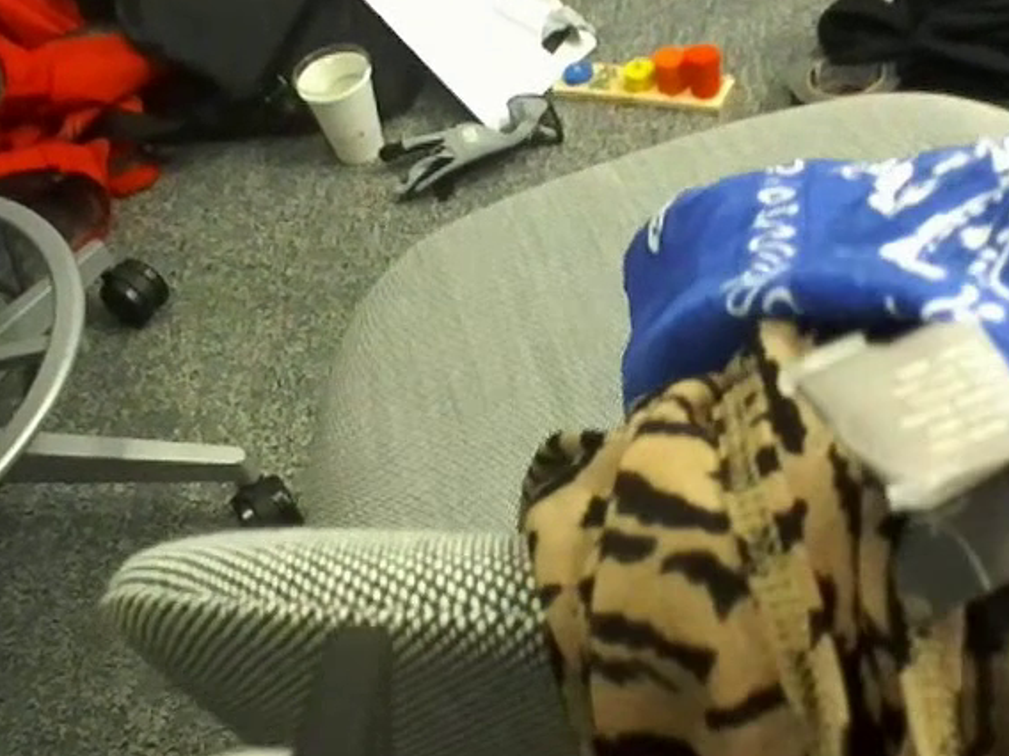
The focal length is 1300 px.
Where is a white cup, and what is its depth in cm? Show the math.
Position in the image: (338, 70)
Edges: (327, 47), (348, 163)
Span in the image = √((348 − 327)² + (163 − 47)²) = 118 px
Actual span ≈ 13.9 cm
Distance from the camera = focal length × actual span ÷ span in the image = 1300 × 13.9 ÷ 118 = 153.1 cm
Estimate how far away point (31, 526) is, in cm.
134.9
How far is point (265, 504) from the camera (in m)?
1.26
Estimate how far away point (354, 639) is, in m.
0.15
